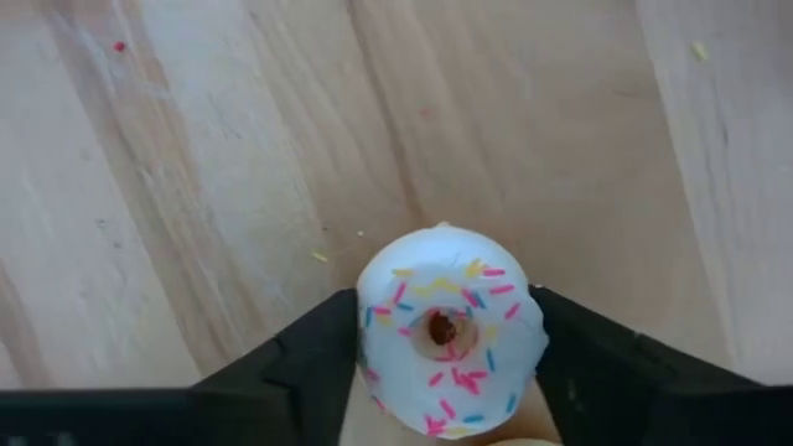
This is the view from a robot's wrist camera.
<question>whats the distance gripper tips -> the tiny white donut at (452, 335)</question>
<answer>18 mm.</answer>
